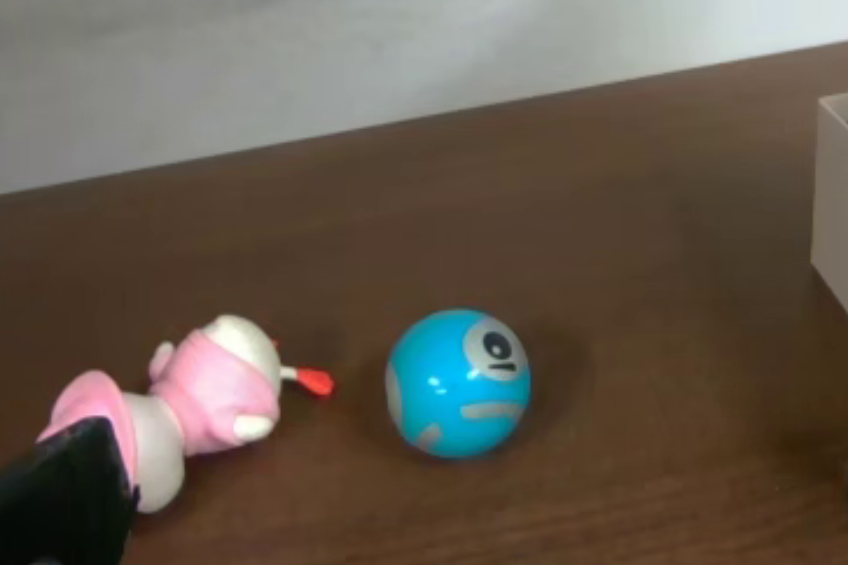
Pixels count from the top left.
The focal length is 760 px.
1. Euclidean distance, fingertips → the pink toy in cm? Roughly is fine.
26
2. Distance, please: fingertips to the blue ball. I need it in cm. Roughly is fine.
20
